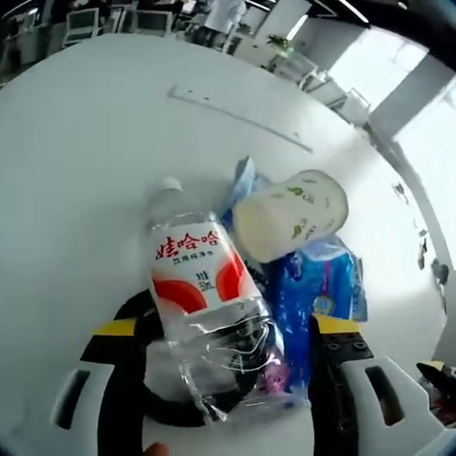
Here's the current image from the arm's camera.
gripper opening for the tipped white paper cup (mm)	54
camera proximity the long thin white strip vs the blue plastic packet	blue plastic packet
